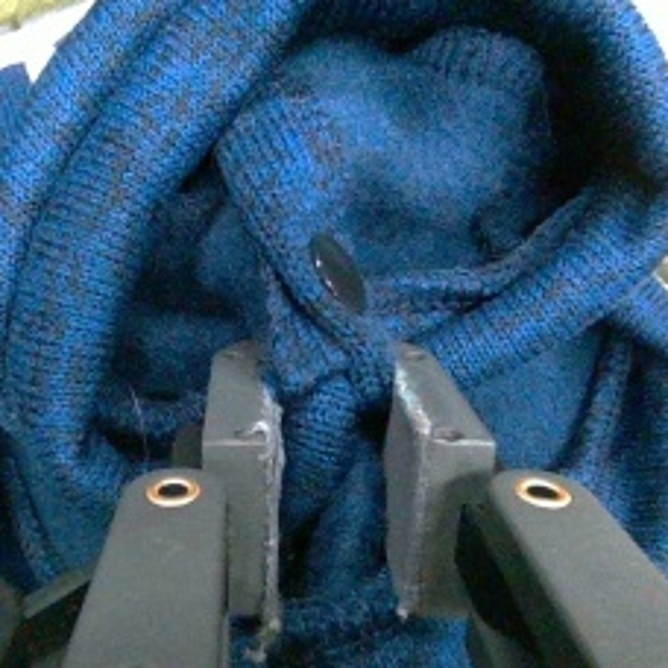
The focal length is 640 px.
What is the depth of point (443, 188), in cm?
10.6
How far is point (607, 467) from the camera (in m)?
0.131
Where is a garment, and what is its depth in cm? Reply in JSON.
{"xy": [461, 221], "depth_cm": 11.2}
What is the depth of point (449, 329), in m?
0.109
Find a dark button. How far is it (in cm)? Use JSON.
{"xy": [338, 273], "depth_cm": 9.5}
